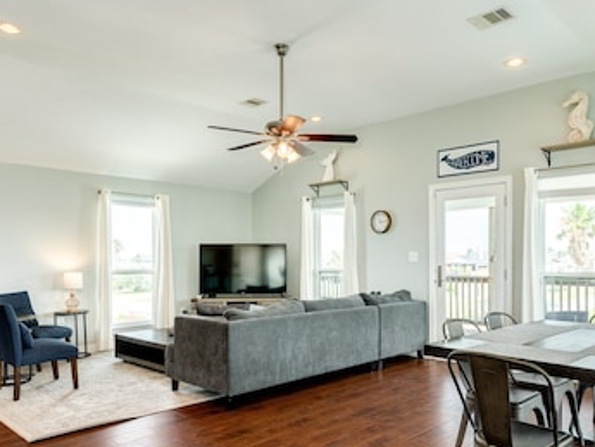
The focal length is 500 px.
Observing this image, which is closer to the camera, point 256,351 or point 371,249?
point 256,351

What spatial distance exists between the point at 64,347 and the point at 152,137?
9.90 ft

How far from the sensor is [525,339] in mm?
2902

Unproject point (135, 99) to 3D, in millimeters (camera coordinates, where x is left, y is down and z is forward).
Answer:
(1825, -1390, 5964)

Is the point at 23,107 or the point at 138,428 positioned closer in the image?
the point at 138,428

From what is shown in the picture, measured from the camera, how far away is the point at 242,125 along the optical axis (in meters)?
6.95

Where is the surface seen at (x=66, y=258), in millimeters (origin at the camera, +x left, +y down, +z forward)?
(3001, 474, 6750)

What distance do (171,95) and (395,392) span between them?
13.4ft

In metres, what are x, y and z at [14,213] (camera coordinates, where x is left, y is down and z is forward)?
(3.43, -0.10, 6.37)

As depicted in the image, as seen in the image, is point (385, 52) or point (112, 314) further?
point (112, 314)

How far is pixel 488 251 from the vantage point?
5.72 m

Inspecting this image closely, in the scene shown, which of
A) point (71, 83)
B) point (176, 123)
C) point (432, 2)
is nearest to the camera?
point (432, 2)

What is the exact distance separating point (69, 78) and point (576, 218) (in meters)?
5.41

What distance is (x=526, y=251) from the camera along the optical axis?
5167 mm

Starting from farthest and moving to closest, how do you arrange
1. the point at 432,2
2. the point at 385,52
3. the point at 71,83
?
the point at 71,83 → the point at 385,52 → the point at 432,2

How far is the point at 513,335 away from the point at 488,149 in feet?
10.6

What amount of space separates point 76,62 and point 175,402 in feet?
10.7

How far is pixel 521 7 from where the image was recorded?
3.74 m

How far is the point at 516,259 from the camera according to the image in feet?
17.8

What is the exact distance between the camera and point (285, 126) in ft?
13.9

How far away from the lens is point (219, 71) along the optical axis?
198 inches

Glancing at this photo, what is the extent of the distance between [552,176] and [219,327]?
3749mm

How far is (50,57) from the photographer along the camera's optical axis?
4.83 metres
